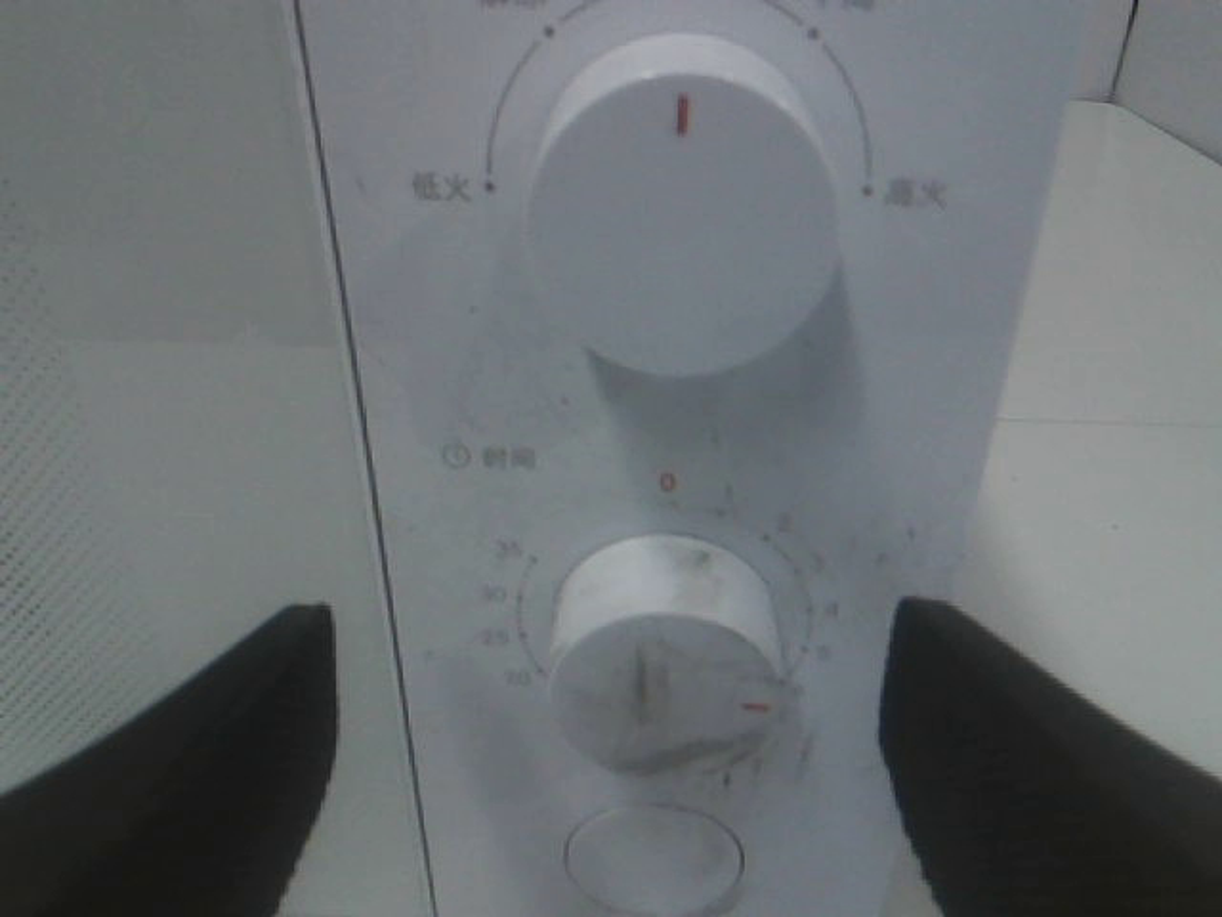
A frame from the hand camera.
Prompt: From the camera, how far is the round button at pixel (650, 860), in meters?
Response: 0.191 m

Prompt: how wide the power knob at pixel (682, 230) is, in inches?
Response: 1.3 in

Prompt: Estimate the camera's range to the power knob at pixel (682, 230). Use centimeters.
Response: 10.8 cm

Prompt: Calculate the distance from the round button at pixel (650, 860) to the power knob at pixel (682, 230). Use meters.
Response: 0.137 m

